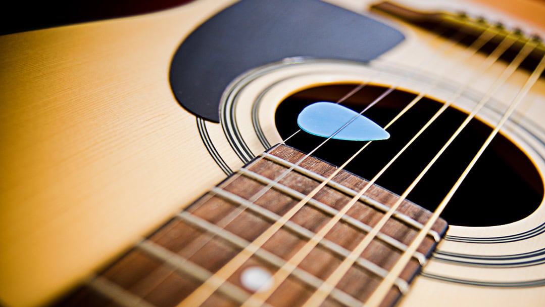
For this image, determine the depth of the teardrop-shaped pick at (337, 121). Measure in centimeters.
14.8
Length of the dark sound hole interior? Measure in centimeters.
10.4
How long is the teardrop-shaped pick at (337, 121)? Measure in centimeters.
2.9
In this picture, how far from the camera is the fret at (244, 296)? Measure in centimeters.
9.2
